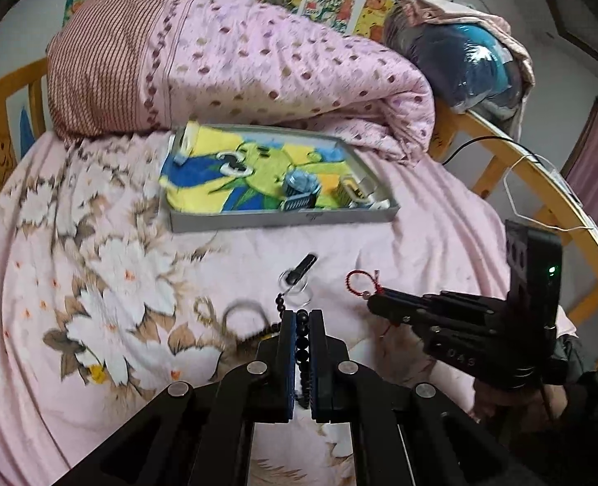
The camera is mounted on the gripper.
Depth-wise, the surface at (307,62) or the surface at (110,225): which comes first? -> Closer: the surface at (110,225)
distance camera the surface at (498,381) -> 9.8 centimetres, roughly.
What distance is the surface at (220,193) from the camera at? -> About 34.7 centimetres.
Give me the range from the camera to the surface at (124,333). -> Depth: 17.7 centimetres.
